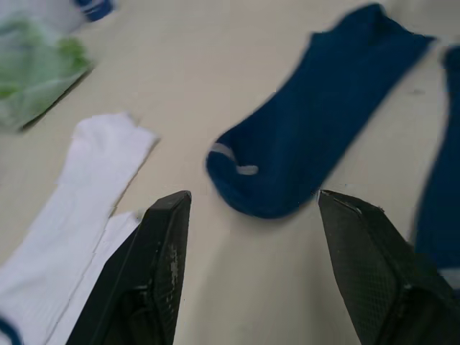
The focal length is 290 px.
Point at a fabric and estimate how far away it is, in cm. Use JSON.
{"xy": [42, 274], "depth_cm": 19.9}
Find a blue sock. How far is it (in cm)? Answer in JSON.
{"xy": [438, 224], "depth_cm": 12.9}
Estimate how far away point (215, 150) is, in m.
0.176
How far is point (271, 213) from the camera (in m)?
0.153
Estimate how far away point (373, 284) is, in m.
0.064
